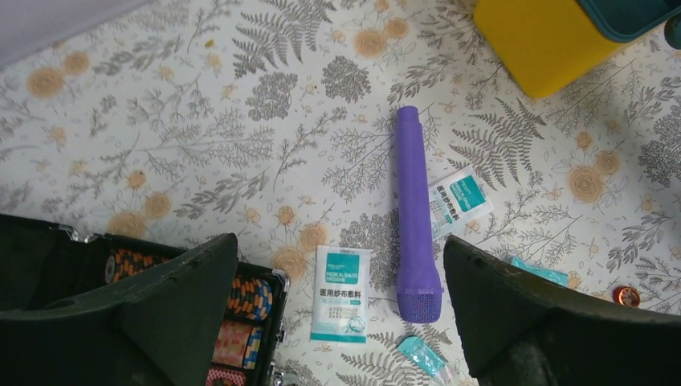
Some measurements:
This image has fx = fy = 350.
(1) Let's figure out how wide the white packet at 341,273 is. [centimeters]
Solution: 5.6
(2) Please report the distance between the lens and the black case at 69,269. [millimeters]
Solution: 325
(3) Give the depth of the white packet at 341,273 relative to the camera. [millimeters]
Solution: 377
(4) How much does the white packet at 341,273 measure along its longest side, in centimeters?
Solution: 9.8
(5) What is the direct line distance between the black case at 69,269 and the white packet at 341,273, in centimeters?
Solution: 26.5
